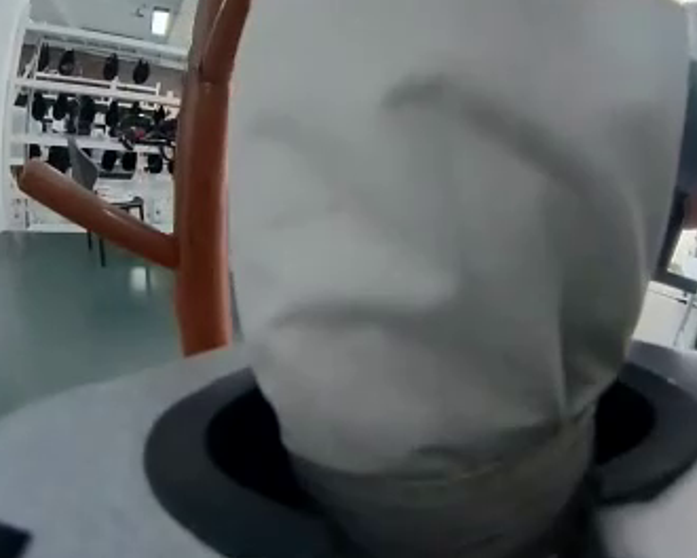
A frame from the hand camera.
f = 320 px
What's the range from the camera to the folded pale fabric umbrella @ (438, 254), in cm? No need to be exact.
5 cm.
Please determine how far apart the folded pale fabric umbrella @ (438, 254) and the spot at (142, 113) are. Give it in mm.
3530 mm.
